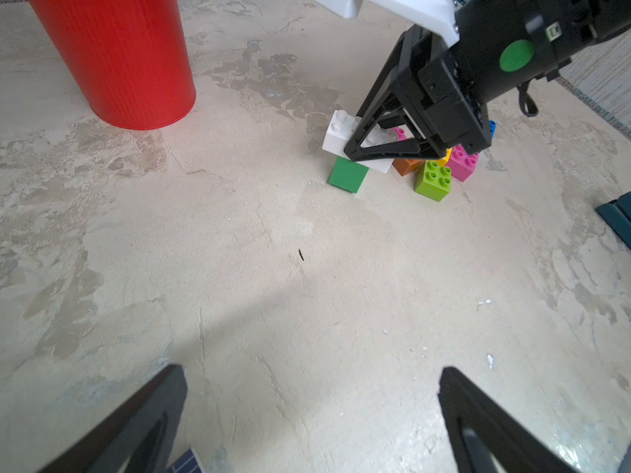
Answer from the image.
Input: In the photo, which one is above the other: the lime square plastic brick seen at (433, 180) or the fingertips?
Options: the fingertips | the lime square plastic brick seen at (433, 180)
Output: the lime square plastic brick seen at (433, 180)
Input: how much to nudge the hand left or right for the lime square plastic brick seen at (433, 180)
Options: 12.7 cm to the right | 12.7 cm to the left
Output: 12.7 cm to the right
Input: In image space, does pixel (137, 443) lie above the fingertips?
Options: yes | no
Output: no
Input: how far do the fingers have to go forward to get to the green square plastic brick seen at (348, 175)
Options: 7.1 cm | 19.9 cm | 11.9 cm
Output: 19.9 cm
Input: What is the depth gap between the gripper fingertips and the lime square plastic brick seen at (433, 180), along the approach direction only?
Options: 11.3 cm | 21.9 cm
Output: 21.9 cm
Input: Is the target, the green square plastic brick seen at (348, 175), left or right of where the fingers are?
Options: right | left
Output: right
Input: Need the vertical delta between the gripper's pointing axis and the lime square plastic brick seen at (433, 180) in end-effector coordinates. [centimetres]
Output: 0.2 cm up.
